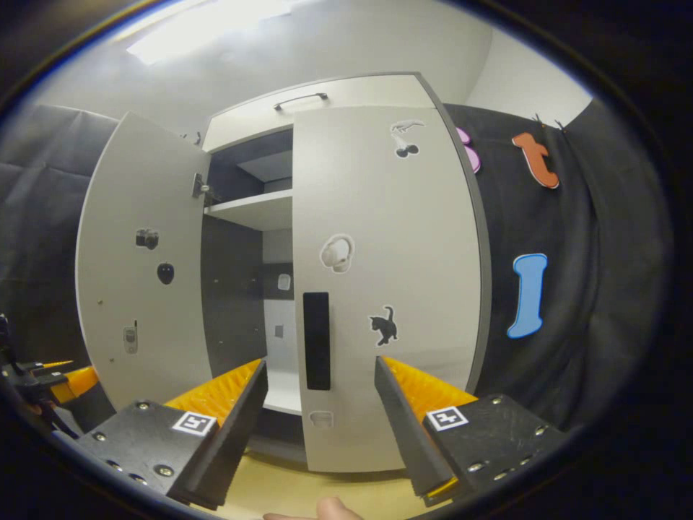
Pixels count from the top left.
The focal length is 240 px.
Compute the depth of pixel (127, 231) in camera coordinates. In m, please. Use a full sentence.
From the lens, pixel (127, 231) is about 0.228 metres away.
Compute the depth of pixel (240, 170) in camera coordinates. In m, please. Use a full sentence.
From the lens, pixel (240, 170) is about 0.532 metres away.
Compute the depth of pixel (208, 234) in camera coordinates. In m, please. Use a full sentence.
From the lens, pixel (208, 234) is about 0.442 metres away.
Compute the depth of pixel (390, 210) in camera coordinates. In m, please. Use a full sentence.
From the lens, pixel (390, 210) is about 0.309 metres away.
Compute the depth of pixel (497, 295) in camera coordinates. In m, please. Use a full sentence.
From the lens, pixel (497, 295) is about 0.613 metres away.
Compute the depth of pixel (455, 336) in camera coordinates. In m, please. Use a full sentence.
From the lens, pixel (455, 336) is about 0.293 metres away.
